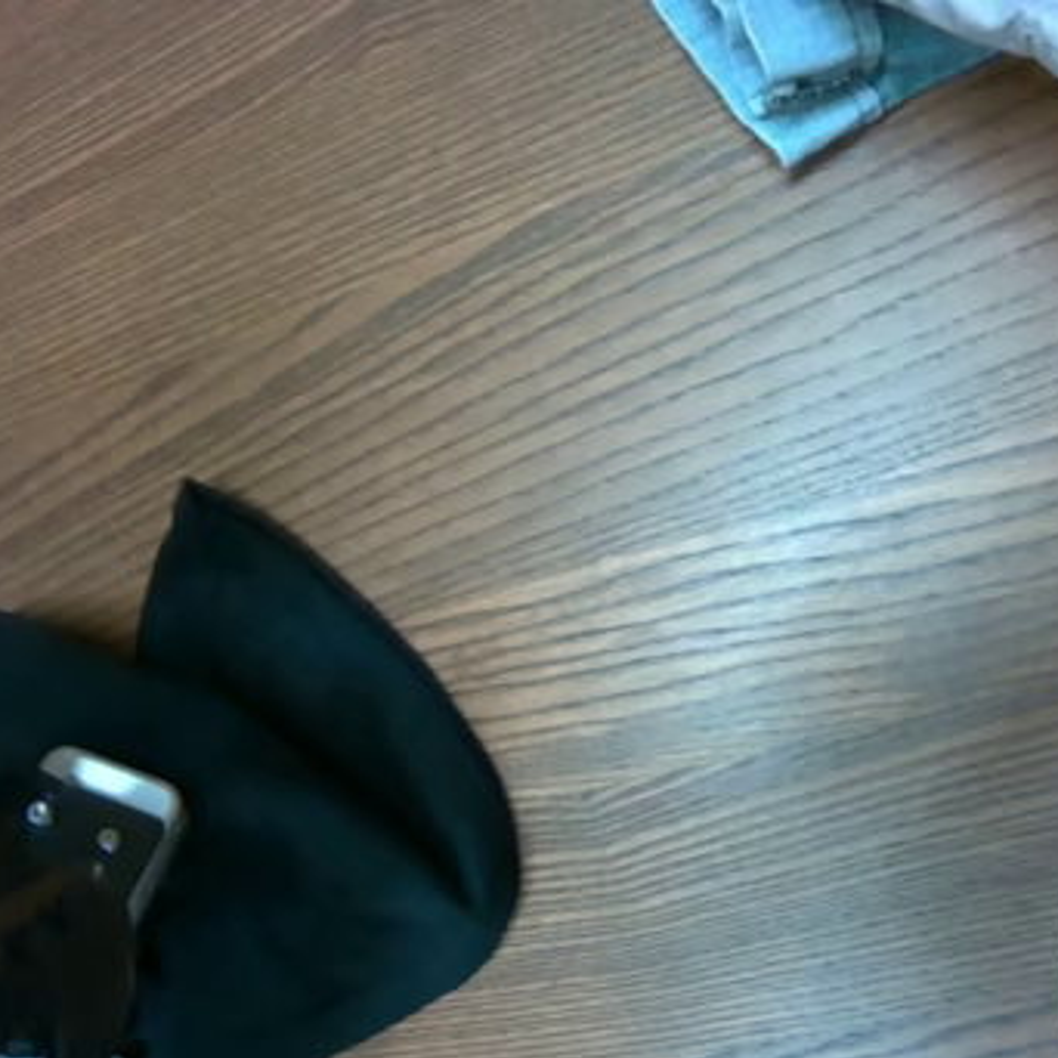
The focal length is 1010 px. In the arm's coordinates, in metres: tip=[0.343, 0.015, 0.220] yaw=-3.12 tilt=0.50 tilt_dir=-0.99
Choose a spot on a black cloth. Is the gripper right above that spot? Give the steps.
Black cloth: at (335, 901)
Going straight down, the gripper lands at: (803, 657)
Gap right in the image ≈ -0.156 m
Gap up in the image ≈ -0.089 m
Image right, in the arm's axes = (cos(yaw), sin(yaw)) = (cos(-3.12), sin(-3.12)) = (-1.000, -0.022)
Image up, in the arm's axes = (-sin(yaw), cos(yaw)) = (0.022, -1.000)
Move = gap right × image right + gap up × image up = -0.156 × (-1.000, -0.022) + (-0.089) × (0.022, -1.000) = (0.154, 0.092) m
Goal = tip + move = (0.343, 0.015) + (0.154, 0.092) = (0.497, 0.107) m
Distance to move = √(0.154² + 0.092²) = 0.179 m
Lined up (within 0.02 m)? 0.179 ≥ 0.02, so no
